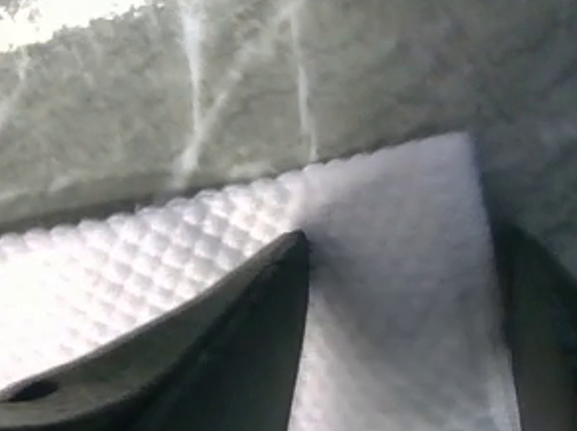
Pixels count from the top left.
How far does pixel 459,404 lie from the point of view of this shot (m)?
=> Maybe 0.157 metres.
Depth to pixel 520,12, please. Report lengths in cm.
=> It's about 12.8 centimetres away.
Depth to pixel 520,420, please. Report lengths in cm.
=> It's 14.5 centimetres away.
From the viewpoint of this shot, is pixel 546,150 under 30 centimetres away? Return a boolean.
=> True
